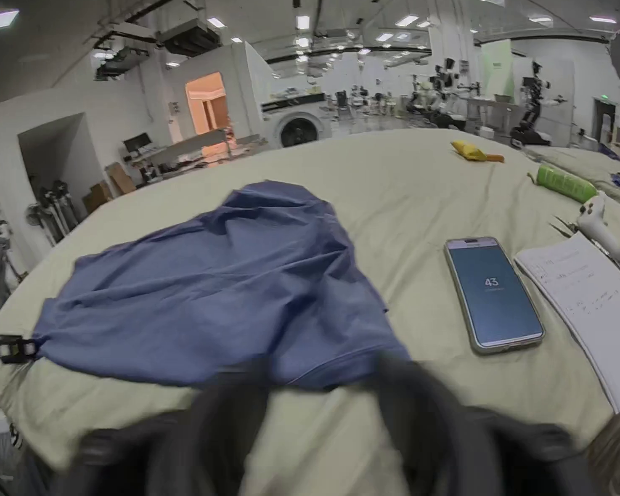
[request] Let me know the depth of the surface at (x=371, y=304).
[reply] Approximately 8.0 inches
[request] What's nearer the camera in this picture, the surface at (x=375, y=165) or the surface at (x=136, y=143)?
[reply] The surface at (x=375, y=165)
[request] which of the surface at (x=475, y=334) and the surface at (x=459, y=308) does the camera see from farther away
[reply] The surface at (x=459, y=308)
